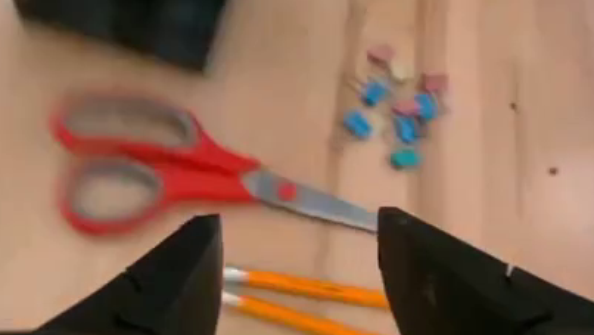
<question>Distance, please: fingertips to the red-handled scissors at (171,167). I need it in cm.</question>
<answer>13.5</answer>
